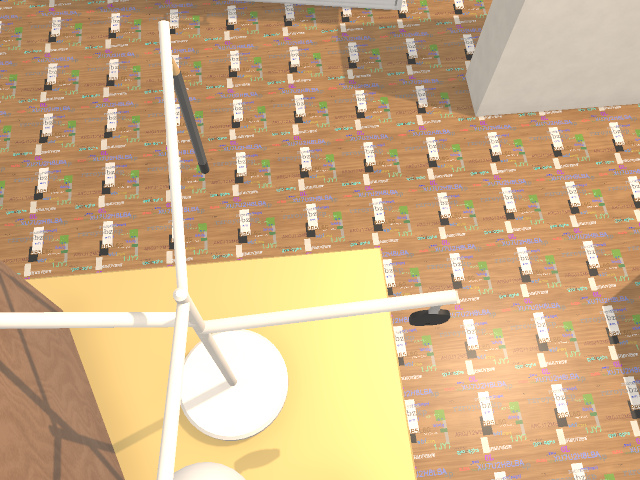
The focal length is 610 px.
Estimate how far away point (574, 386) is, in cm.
144.4
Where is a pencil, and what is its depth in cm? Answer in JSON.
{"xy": [189, 118], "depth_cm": 41.5}
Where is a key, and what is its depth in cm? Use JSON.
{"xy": [429, 317], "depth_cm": 42.9}
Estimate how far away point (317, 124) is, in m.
1.724
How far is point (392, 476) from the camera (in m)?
0.567
